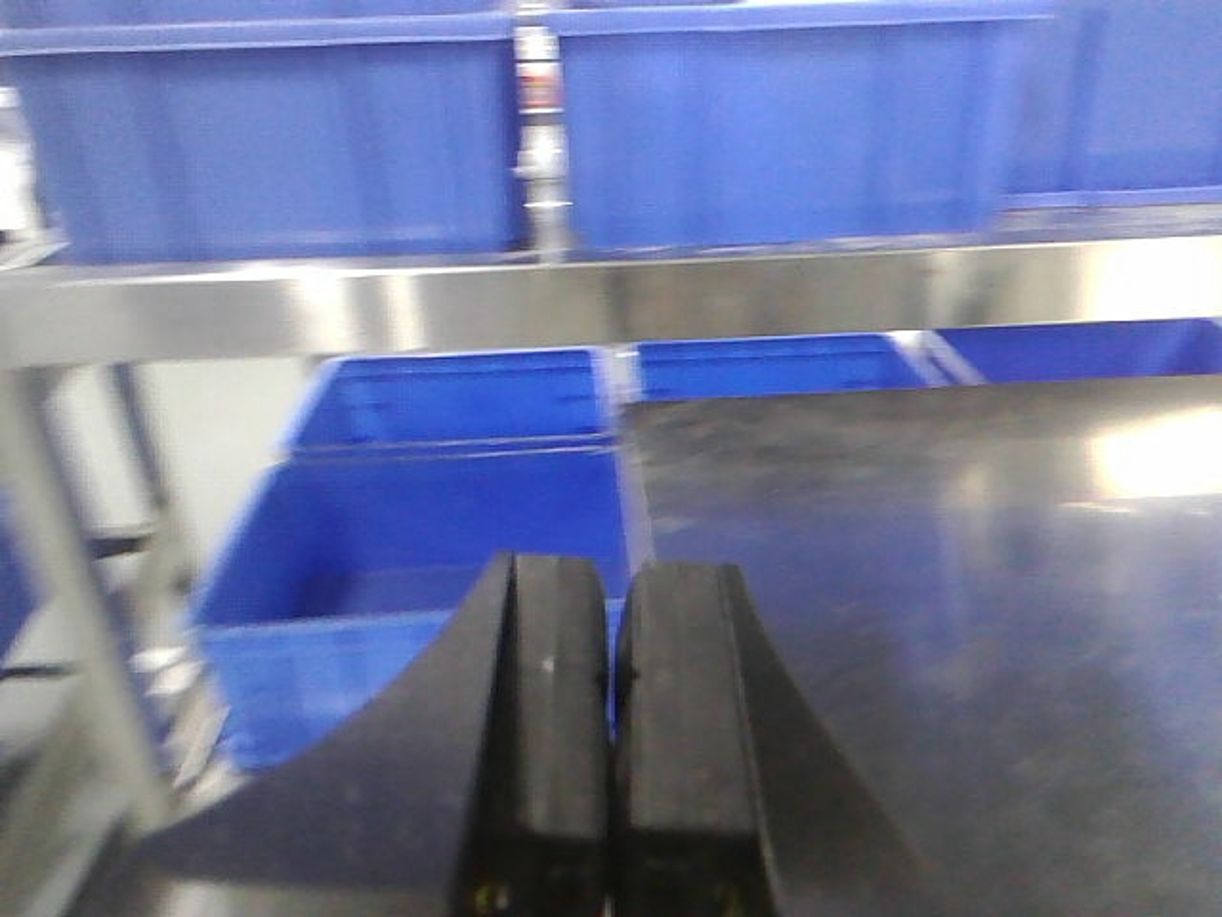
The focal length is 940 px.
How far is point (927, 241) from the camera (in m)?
0.67
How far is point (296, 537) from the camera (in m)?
1.21
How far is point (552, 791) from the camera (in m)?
0.08
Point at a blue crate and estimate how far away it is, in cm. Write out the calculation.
Pixel: (728, 123)
Opposite edges: (568, 129), (1012, 113)
Apparent size = √((1012 − 568)² + (129 − 113)²) = 444 px
Actual size ≈ 31.6 cm
Depth = focal length × actual size ÷ apparent size = 940 × 31.6 ÷ 444 = 66.9 cm
